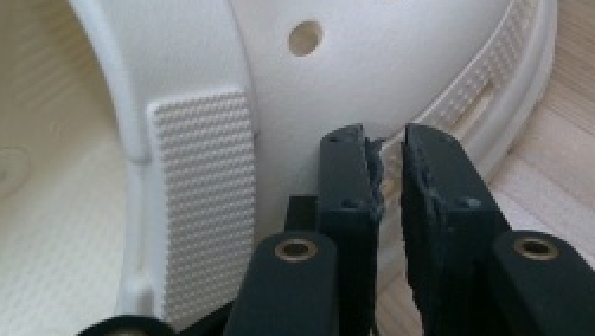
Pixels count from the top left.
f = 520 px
Tell me by how much the spot at (487, 93) is farther from the camera than the strap at (202, 188). I need it in m. Just the number.
Answer:
0.041
Quick sanity check: the spot at (418, 242) more than 0.1 meters out from the camera? Reply YES or NO.
Answer:
NO
distance camera the spot at (176, 157)
I need it in m. Just the number.
Answer:
0.078
